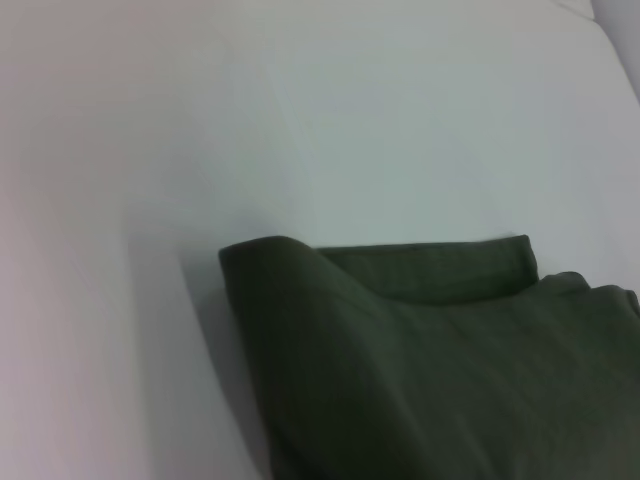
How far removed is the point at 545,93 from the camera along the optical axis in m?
0.491

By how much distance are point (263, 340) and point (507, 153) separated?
264 millimetres

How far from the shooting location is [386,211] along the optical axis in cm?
28.9

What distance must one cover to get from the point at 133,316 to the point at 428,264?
0.155m

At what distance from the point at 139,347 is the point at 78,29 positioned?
0.360 feet

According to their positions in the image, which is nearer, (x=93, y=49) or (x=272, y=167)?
(x=93, y=49)

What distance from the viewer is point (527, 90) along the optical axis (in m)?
0.468

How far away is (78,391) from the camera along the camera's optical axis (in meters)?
0.165

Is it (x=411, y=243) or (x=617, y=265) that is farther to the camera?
(x=617, y=265)

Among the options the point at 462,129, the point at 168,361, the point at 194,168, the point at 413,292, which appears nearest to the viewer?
the point at 168,361

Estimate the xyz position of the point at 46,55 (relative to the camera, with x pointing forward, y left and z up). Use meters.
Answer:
(0.195, 0.085, 0.060)

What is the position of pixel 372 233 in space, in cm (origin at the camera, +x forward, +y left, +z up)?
(27.6, -2.7, 0.5)

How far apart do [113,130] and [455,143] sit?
0.217 m

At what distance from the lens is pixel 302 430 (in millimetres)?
199

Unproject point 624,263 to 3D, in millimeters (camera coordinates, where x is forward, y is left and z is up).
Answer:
(475, -240, -15)

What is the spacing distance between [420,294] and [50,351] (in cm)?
16.7

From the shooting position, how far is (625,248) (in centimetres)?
48.7

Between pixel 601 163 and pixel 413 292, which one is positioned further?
pixel 601 163

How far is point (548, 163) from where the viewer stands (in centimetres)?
44.4

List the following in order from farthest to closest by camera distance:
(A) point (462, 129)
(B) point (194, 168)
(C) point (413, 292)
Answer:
(A) point (462, 129) → (C) point (413, 292) → (B) point (194, 168)

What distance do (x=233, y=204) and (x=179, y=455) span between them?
91mm

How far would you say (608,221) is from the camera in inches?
19.06

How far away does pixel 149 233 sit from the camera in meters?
0.197
